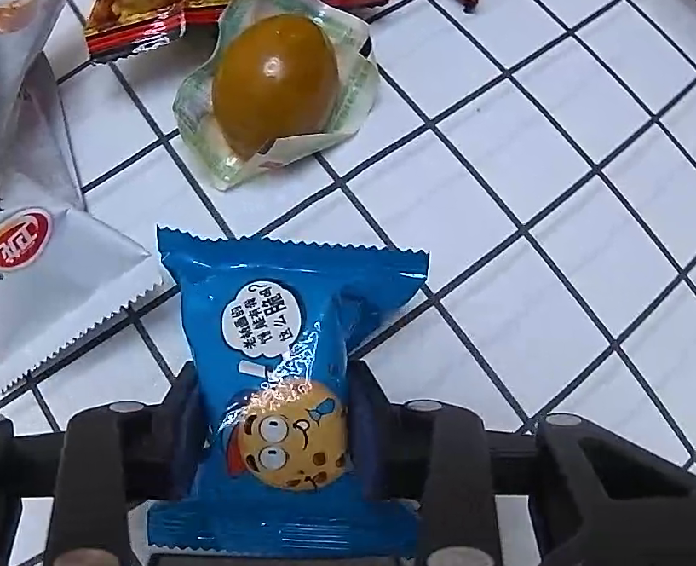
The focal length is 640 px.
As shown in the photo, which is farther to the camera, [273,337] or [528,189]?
[528,189]

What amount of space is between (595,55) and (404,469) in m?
0.193

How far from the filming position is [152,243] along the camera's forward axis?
19.3 cm

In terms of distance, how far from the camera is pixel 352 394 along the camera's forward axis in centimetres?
12.5

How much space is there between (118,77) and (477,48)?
133 millimetres

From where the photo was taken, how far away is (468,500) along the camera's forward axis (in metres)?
0.078

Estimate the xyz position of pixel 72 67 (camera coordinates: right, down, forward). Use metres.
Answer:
(-0.102, -0.080, 0.212)

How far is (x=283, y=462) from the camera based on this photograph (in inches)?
4.85

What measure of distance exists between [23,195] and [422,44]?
149 mm

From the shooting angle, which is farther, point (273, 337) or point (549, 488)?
point (273, 337)

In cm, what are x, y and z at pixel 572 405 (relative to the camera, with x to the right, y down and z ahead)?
(6.9, 3.8, 18.5)

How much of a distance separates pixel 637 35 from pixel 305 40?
5.74 inches

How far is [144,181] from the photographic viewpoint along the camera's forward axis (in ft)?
0.655

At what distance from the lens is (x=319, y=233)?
0.197 meters

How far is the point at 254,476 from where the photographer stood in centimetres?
12.3

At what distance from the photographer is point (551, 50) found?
0.225 m

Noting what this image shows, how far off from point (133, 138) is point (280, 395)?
0.121 meters

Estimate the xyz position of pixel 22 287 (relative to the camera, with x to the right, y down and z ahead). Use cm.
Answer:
(-8.7, 0.3, 15.5)

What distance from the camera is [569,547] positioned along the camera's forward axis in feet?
0.215

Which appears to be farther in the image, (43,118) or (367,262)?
(43,118)

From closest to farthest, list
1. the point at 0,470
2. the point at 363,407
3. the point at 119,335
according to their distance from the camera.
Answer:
1. the point at 0,470
2. the point at 363,407
3. the point at 119,335

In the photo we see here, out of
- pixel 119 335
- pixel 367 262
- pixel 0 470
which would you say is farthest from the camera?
pixel 119 335

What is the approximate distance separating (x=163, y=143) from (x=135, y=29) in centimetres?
4.0
